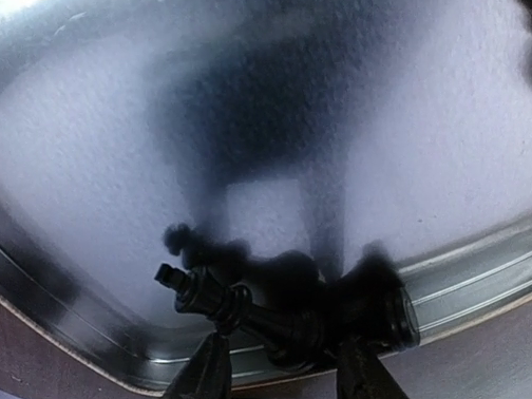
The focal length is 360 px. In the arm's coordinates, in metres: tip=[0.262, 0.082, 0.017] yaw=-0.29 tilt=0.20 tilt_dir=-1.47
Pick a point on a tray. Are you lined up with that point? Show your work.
Tray: at (325, 86)
Spot straight below the gripper: (283, 348)
Error right in the image ≈ 0.008 m
Error up in the image ≈ 0.073 m
Image right, in the arm's axes = (cos(yaw), sin(yaw)) = (cos(-0.29), sin(-0.29)) = (0.958, -0.286)
Image up, in the arm's axes = (-sin(yaw), cos(yaw)) = (0.286, 0.958)
Move = error right × image right + error up × image up = 0.008 × (0.958, -0.286) + 0.073 × (0.286, 0.958) = (0.029, 0.068) m
New position = tip + move = (0.262, 0.082) + (0.029, 0.068) = (0.291, 0.150) m
Length of the move = √(0.029² + 0.068²) = 0.074 m
Lined up (within 0.02 m)? 0.074 ≥ 0.02, so no
